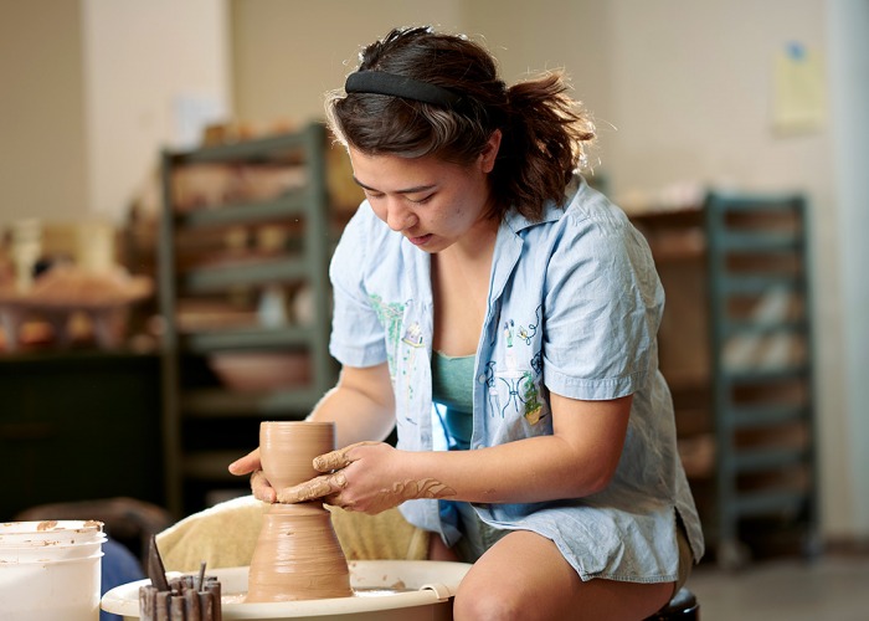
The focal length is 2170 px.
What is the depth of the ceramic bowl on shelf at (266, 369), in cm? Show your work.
Opposite edges: (211, 369), (311, 369)
Real size ≈ 29.4 cm
Size in pixels = 311 − 211 = 100 px
Distance from the camera = focal length × real size / size in pixels = 2170 × 29.4 / 100 = 638.0 cm
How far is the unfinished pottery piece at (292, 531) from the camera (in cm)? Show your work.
Opposite edges: (299, 421), (299, 601)
Real size ≈ 24.5 cm
Size in pixels = 601 − 421 = 180 px
Distance from the camera = focal length × real size / size in pixels = 2170 × 24.5 / 180 = 295.4 cm
